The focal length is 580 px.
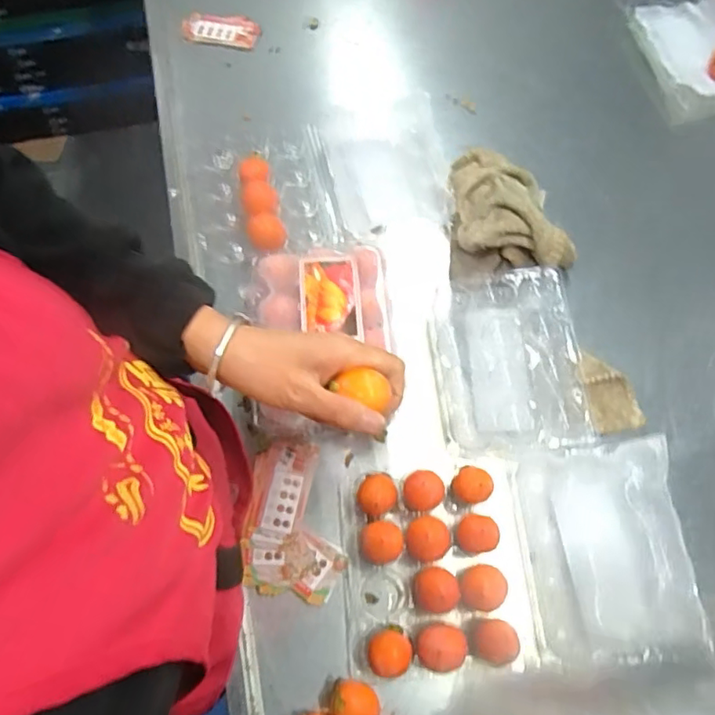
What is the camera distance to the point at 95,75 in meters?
1.612

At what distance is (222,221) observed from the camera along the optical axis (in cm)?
71.2

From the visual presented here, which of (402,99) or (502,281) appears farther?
(402,99)

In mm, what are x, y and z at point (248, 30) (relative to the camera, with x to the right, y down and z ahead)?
(-157, -472, 832)

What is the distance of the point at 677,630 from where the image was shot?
51.8 cm

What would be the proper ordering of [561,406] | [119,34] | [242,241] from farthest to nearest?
[119,34] > [242,241] > [561,406]

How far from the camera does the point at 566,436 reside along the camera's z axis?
1.916 feet

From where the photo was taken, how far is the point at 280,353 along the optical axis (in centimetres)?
39.8

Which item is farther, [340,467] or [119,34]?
[119,34]

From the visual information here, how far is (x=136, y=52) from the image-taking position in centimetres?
157.6

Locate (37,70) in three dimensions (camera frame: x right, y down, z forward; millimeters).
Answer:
(-880, -787, 1581)

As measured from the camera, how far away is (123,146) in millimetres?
1866

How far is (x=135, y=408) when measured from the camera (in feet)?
1.120

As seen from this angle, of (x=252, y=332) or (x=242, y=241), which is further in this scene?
(x=242, y=241)

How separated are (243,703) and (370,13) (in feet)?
3.073

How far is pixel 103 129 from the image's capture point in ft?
5.784

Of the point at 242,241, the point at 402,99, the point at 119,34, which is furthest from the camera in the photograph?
the point at 119,34

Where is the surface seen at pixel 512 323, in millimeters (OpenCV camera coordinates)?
(167, -37, 622)

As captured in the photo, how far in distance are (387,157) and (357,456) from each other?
394 mm

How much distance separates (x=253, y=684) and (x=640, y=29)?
3.316 ft

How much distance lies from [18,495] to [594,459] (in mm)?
515

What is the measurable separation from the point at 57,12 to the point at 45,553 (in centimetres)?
165.3

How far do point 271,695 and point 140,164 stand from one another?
1.787 metres
